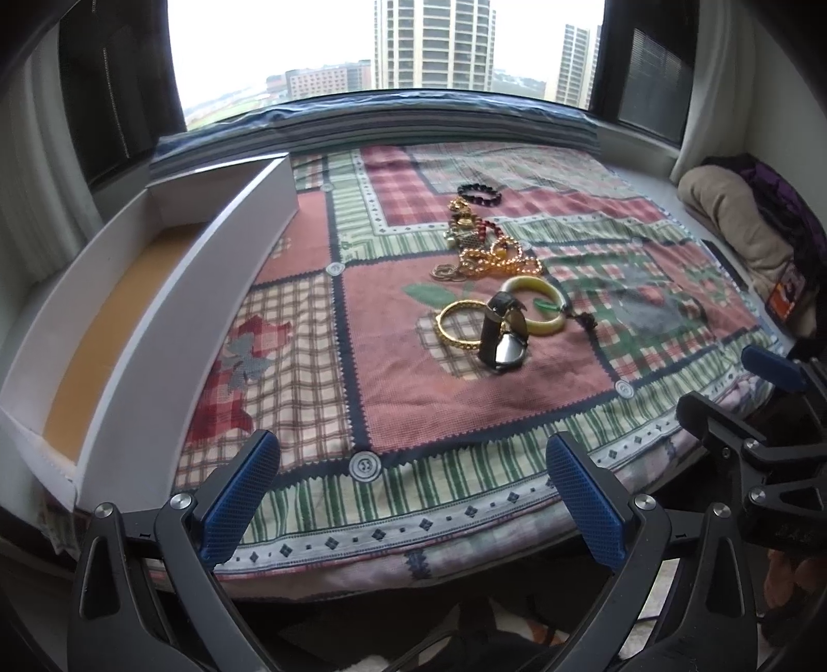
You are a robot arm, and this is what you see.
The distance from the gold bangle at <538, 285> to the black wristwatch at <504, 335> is 9.3 cm.
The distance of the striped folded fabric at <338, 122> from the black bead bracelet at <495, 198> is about 41.2 cm.
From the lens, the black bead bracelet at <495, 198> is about 47.6 cm away.
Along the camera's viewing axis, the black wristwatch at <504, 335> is 30.2 cm out.
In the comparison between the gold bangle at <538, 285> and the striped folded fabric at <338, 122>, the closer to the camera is the gold bangle.
